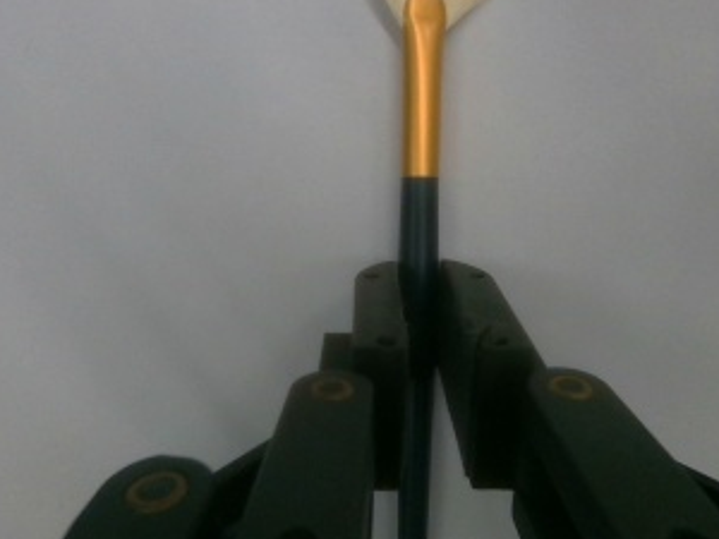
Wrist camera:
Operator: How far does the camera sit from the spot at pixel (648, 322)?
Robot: Approximately 10.9 cm.
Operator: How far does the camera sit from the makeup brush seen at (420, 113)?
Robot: Approximately 9.9 cm.
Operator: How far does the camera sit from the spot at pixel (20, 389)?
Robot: Approximately 12.3 cm.
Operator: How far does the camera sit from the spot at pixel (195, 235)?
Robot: Approximately 11.7 cm.
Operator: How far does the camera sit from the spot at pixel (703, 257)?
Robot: Approximately 10.7 cm.
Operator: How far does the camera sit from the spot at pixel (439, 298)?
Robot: Approximately 9.1 cm.
